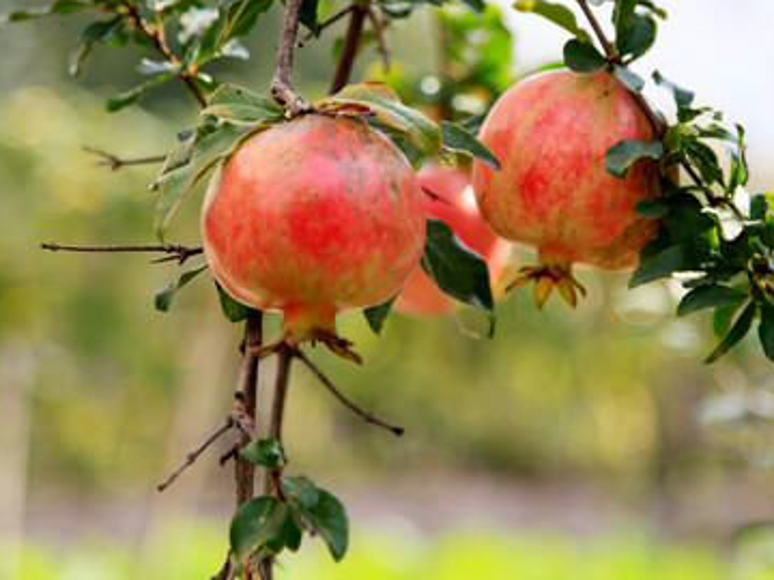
what depth is the green leaf at [388, 112] at
a) 113 centimetres
b) 61 centimetres
c) 387 centimetres
d) 209 centimetres
b)
Please compute the straight-line distance between the pomegranate at [314, 224] and point [680, 224].
a) 8 centimetres
b) 16 centimetres
b)
Camera-to-tree branch at [132, 248] range?
a) 518 centimetres
b) 65 centimetres
c) 260 centimetres
d) 130 centimetres
b)
